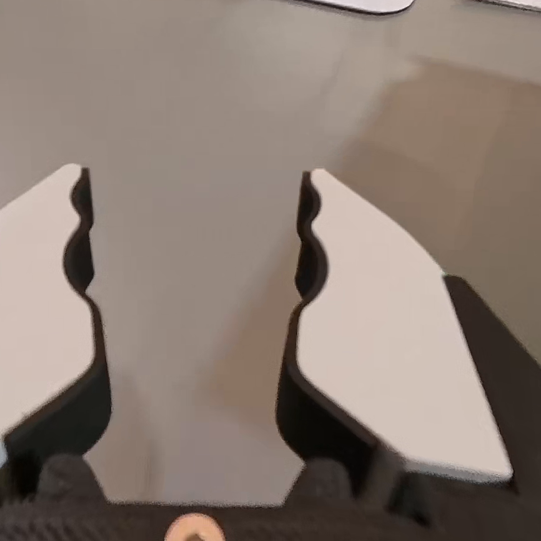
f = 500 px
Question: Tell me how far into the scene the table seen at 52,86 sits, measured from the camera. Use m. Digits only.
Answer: 0.322

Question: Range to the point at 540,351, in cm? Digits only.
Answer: 23.2

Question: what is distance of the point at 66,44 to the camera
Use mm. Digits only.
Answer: 356

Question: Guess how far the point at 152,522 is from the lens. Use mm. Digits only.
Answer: 55

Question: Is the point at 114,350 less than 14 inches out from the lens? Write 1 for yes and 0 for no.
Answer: 1

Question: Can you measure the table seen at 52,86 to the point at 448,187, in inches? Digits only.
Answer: 10.4

